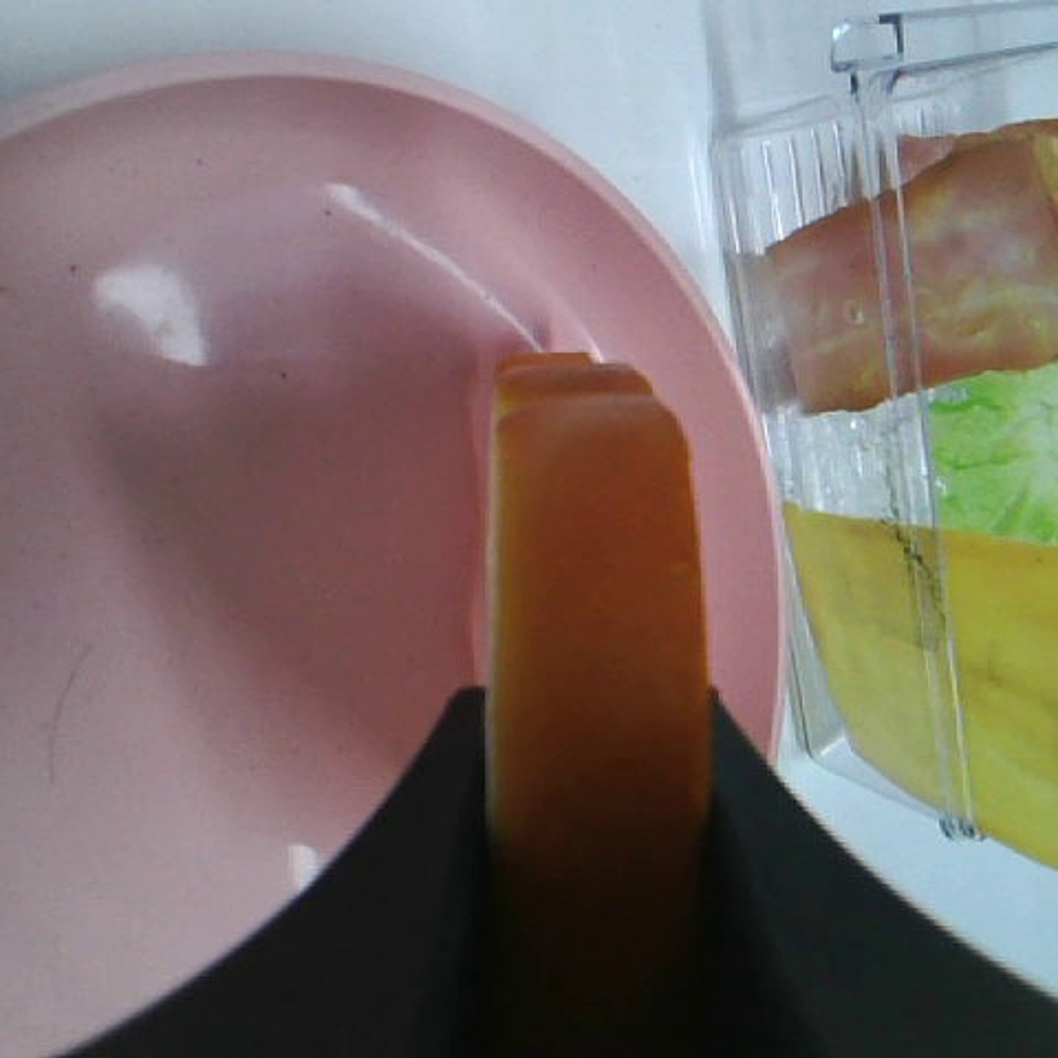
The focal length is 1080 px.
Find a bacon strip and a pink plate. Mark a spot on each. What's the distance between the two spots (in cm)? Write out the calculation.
Bacon strip: at (995, 247), depth ≈ 21.8 cm
Pink plate: at (197, 298), depth ≈ 17.3 cm
Offset in the image plane ≈ 14.5 cm
Depth offset = 21.8 - 17.3 = 4.5 cm
Total distance = sqrt(offset in the image plane^2 + depth offset^2) = sqrt(14.5^2 + 4.5^2) = 15.2 cm
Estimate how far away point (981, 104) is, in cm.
35.6
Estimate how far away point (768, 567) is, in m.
0.25
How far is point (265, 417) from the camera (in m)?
0.18
